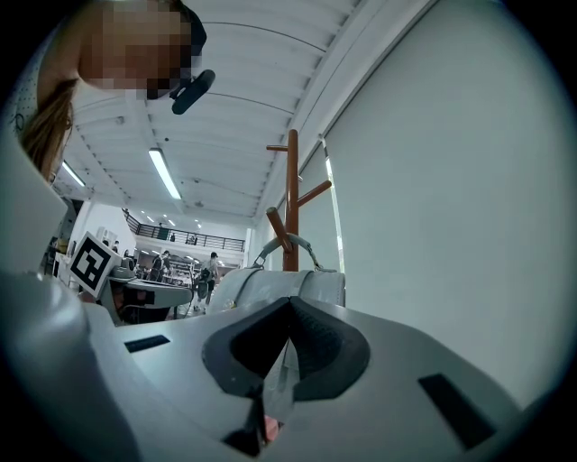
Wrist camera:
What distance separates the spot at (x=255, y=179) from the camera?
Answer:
2.21 metres
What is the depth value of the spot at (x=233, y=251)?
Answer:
3.52 metres
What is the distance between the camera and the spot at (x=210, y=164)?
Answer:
1.84 metres
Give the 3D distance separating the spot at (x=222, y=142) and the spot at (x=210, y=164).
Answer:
0.50 metres
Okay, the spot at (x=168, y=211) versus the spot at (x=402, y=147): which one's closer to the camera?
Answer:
The spot at (x=402, y=147)
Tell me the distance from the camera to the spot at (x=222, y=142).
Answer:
1.51 metres
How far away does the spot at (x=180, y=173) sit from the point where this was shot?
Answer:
1.93 metres
